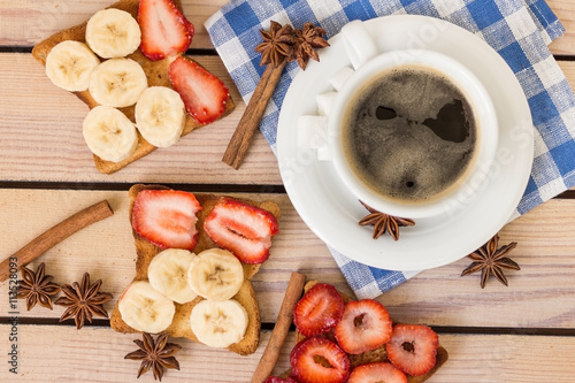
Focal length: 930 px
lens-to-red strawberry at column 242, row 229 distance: 582 mm.
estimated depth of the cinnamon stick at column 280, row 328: 587 mm.
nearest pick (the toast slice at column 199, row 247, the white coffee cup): The white coffee cup.
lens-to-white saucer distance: 543 mm.
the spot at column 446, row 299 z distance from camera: 594 mm.
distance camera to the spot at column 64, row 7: 594 mm.
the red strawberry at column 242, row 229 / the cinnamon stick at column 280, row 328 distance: 67 mm.
